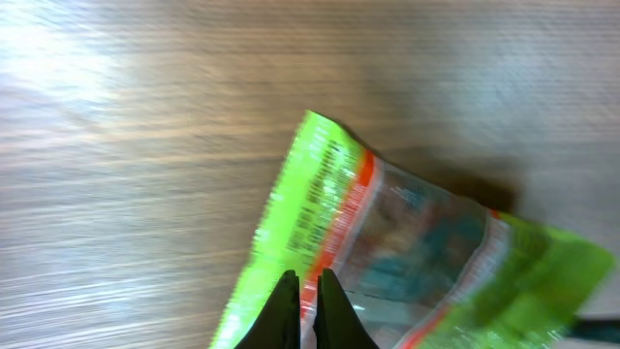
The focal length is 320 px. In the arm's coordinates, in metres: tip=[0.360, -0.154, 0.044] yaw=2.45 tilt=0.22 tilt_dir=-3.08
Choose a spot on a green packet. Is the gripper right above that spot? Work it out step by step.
Green packet: at (463, 276)
Going straight down, the gripper lands at: (292, 221)
Gap right in the image ≈ 0.084 m
Gap up in the image ≈ -0.033 m
Image right, in the arm's axes = (cos(yaw), sin(yaw)) = (cos(2.45), sin(2.45)) = (-0.770, 0.638)
Image up, in the arm's axes = (-sin(yaw), cos(yaw)) = (-0.638, -0.770)
Move = gap right · image right + gap up · image up = 0.084 · (-0.770, 0.638) + (-0.033) · (-0.638, -0.770) = (-0.044, 0.079) m
Goal = tip + move = (0.360, -0.154) + (-0.044, 0.079) = (0.316, -0.075) m
Distance to move = √((-0.044)² + 0.079²) = 0.090 m
Lined up (within 0.02 m)? 0.090 ≥ 0.02, so no
